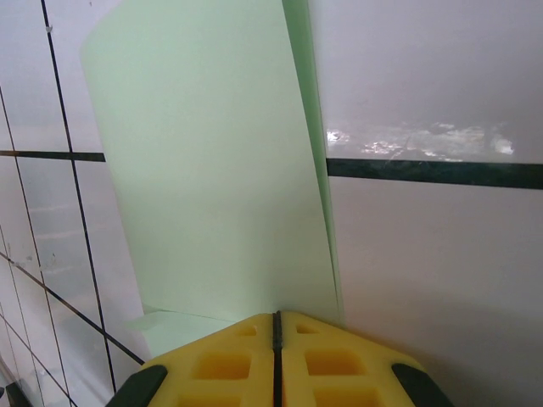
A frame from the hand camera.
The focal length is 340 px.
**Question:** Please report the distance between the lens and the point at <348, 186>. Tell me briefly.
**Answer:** In this image, the depth of the point at <348, 186> is roughly 72mm.

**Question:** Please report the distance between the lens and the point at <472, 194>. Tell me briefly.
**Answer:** In this image, the depth of the point at <472, 194> is roughly 57mm.

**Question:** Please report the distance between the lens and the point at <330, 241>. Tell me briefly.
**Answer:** In this image, the depth of the point at <330, 241> is roughly 78mm.

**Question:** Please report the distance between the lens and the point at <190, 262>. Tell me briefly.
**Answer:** In this image, the depth of the point at <190, 262> is roughly 117mm.

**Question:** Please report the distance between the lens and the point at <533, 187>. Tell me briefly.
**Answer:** In this image, the depth of the point at <533, 187> is roughly 52mm.

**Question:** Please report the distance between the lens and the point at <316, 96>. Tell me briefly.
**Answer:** In this image, the depth of the point at <316, 96> is roughly 73mm.

